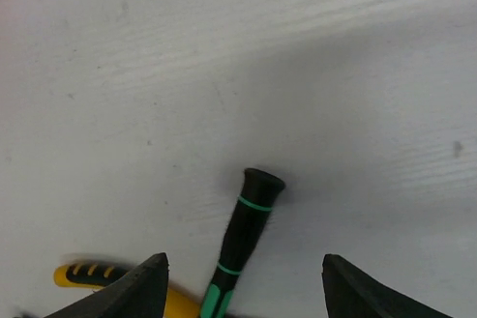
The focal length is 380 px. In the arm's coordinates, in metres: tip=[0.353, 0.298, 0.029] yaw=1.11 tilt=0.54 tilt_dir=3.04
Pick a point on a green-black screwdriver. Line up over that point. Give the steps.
Green-black screwdriver: pixel (234, 249)
Where the gripper would land: (257, 237)
Offset right in the picture: about -0.010 m
Offset up in the picture: about -0.006 m
Picture right, in the arm's axes = (cos(yaw), sin(yaw)) = (cos(1.11), sin(1.11)) = (0.445, 0.896)
Picture up, in the arm's axes = (-sin(yaw), cos(yaw)) = (-0.896, 0.445)
Move = offset right * picture right + offset up * picture up = -0.010 * (0.445, 0.896) + (-0.006) * (-0.896, 0.445) = (0.001, -0.012) m
New position = tip + move = (0.353, 0.298) + (0.001, -0.012) = (0.354, 0.286) m
Length of the move = sqrt(0.001^2 + (-0.012)^2) = 0.012 m
Lined up to begin with (within 0.02 m)? 0.012 < 0.02, so yes
